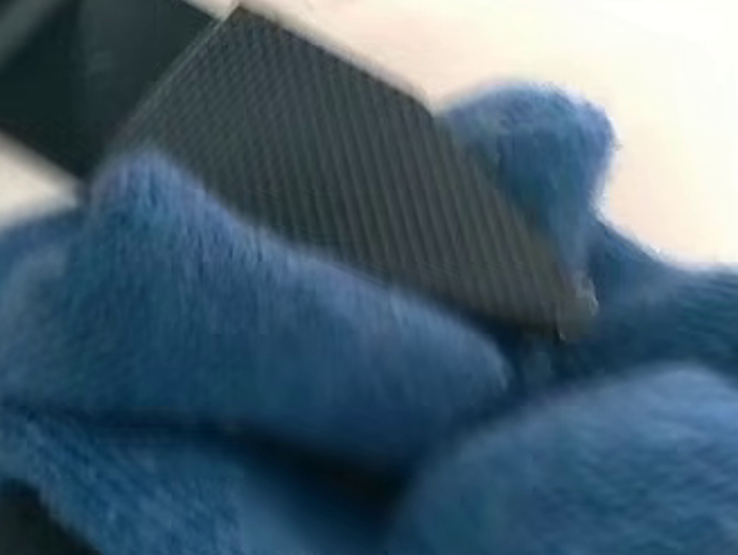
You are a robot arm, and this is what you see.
Find the depth of point (490, 456). Give it in centimetres. Leave out the unit.
7
Measure the straight-line distance from point (276, 177) to point (287, 409). Give it in centimetres. Leave out the unit.
2
